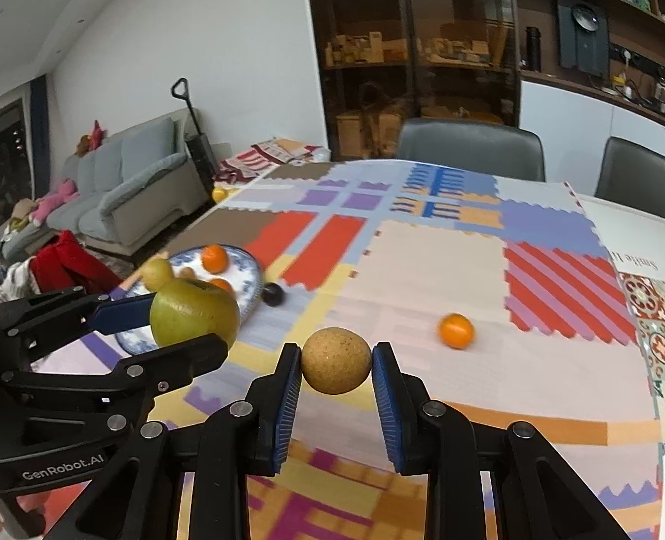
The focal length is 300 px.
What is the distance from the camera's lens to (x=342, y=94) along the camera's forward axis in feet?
4.102

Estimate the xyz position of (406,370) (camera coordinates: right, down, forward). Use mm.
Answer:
(66, 90, 257)

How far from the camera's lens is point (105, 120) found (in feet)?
7.457

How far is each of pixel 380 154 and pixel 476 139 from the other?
0.813 m

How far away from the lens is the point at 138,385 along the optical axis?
0.091 m

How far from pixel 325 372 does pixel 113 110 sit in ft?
11.242

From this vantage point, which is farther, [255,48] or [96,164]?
[96,164]

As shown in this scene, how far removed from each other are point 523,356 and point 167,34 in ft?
8.641

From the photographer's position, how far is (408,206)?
50.4 centimetres

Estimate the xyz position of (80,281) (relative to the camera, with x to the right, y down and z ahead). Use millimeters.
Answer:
(-544, 24, 489)

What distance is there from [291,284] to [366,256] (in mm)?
105

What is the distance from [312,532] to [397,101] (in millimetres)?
1435

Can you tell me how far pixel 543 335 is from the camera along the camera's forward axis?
0.257 metres

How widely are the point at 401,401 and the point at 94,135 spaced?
3819 mm

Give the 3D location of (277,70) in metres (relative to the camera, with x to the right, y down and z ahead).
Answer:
(-0.324, -1.164, 1.487)

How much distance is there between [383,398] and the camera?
0.304 feet

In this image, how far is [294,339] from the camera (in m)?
0.303

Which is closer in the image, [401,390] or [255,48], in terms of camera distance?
[401,390]

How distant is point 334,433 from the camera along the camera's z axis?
219 mm

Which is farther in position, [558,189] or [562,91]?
[562,91]

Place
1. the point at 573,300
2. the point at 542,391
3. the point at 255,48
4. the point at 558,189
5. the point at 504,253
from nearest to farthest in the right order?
the point at 542,391
the point at 573,300
the point at 504,253
the point at 558,189
the point at 255,48

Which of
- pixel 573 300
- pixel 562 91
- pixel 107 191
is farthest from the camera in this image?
pixel 107 191

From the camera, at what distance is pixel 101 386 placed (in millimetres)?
81
